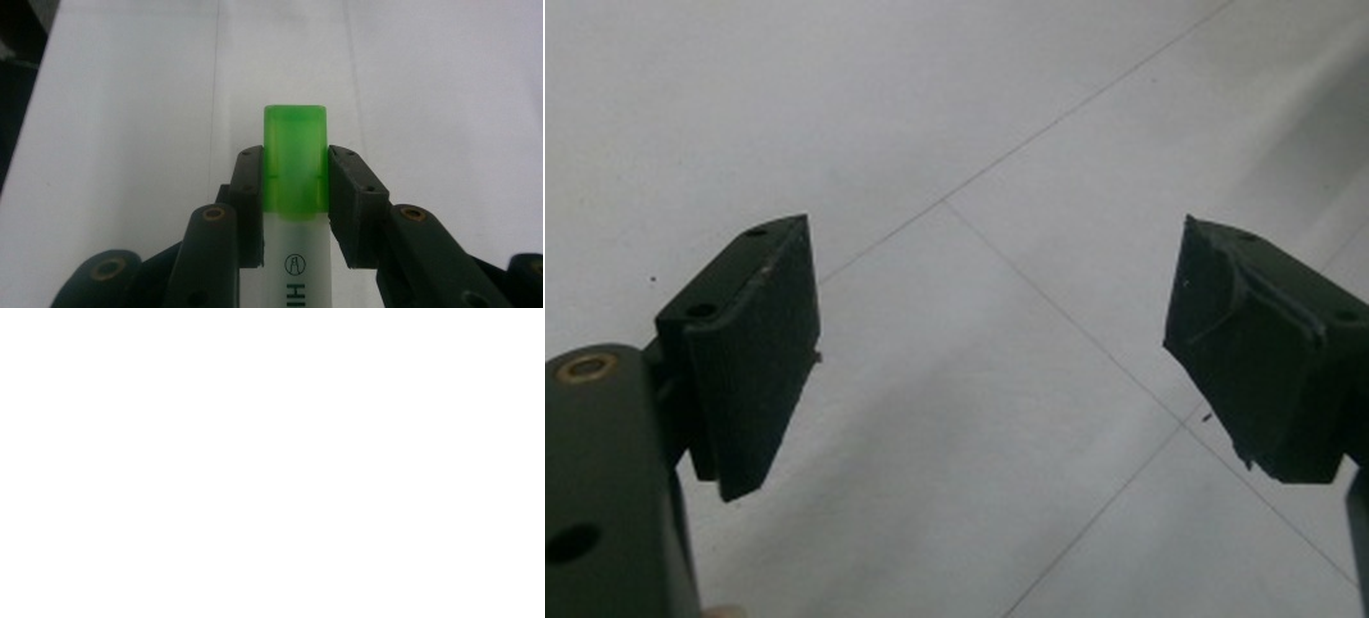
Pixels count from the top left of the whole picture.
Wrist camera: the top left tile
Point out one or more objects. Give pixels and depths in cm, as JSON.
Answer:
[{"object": "white barrel", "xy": [296, 263], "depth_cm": 8.2}, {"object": "green cap", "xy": [294, 161], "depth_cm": 9.0}]

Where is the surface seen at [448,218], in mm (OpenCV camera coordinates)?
(102, 36, 157)

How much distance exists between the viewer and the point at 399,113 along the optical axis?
179 mm

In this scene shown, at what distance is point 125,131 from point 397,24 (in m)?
0.201

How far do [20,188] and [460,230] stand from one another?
0.243 metres

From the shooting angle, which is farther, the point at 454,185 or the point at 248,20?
the point at 248,20

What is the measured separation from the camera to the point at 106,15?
188mm

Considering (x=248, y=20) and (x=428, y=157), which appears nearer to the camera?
(x=428, y=157)

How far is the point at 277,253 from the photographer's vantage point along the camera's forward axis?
0.083 metres

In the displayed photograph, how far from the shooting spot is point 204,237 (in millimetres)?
61

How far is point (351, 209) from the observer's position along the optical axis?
2.90 inches

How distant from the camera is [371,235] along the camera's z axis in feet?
0.239

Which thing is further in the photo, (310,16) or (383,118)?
(310,16)

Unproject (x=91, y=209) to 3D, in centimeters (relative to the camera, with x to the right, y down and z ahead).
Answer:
(-9.6, 2.9, 14.8)

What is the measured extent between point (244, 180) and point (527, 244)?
17.5 cm

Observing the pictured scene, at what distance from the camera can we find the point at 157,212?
0.149 m

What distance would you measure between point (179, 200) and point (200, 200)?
0.44 inches

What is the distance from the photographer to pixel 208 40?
0.187 meters
